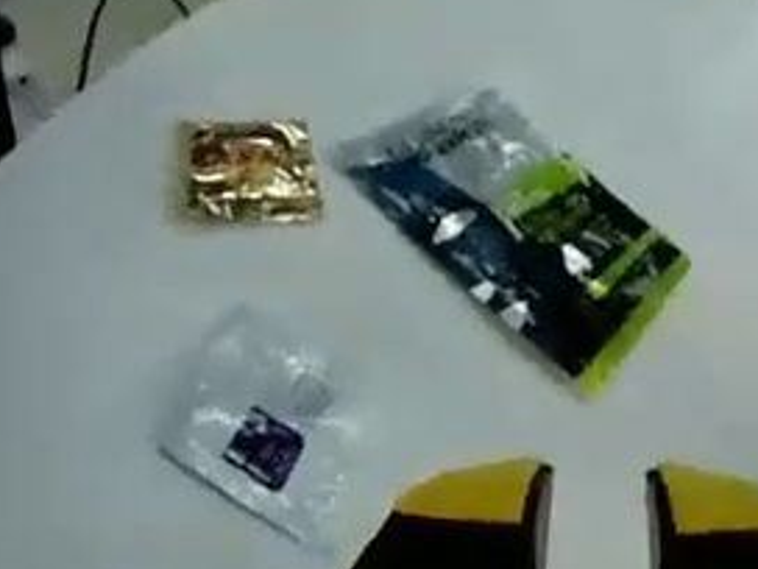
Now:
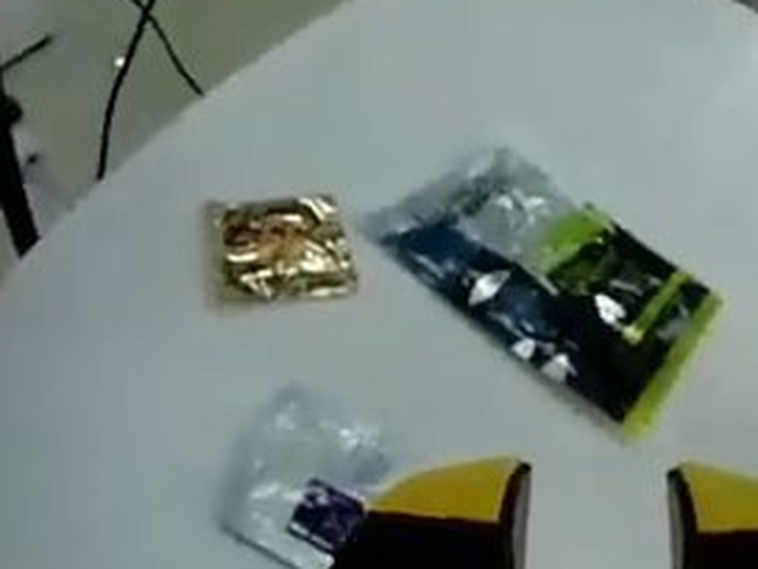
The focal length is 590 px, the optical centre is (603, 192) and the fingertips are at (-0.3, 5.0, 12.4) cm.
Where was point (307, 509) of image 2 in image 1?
[246, 436]
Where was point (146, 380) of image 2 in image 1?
[99, 296]
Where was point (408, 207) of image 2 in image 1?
[381, 140]
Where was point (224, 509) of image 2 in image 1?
[163, 433]
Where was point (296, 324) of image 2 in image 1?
[257, 249]
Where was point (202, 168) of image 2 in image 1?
[179, 86]
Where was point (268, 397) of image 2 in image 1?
[218, 319]
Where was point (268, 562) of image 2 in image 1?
[205, 490]
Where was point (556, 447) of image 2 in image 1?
[511, 401]
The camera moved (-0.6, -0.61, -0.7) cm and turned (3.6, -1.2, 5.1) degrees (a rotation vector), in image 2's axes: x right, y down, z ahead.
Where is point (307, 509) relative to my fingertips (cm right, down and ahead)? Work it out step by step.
Same point in image 1: (246, 436)
Lens distortion: too large to triangulate
Estimated depth ~ 15.6 cm
Right of the camera ~ -9.7 cm
Down from the camera ~ 10.4 cm
From the fingertips = (right, down, depth) - fingertips = (-9.7, 10.4, 15.6) - (-0.3, 5.0, 12.4) = (-9.4, 5.4, 3.2) cm
Would closing now pinch that exact spot? no
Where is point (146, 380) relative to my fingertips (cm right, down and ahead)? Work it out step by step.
Same point in image 1: (99, 296)
Lens distortion: too large to triangulate
Estimated depth ~ 15.8 cm
Right of the camera ~ -16.6 cm
Down from the camera ~ 6.8 cm
From the fingertips = (right, down, depth) - fingertips = (-16.6, 6.8, 15.8) - (-0.3, 5.0, 12.4) = (-16.3, 1.8, 3.4) cm
Would closing now pinch that exact spot? no
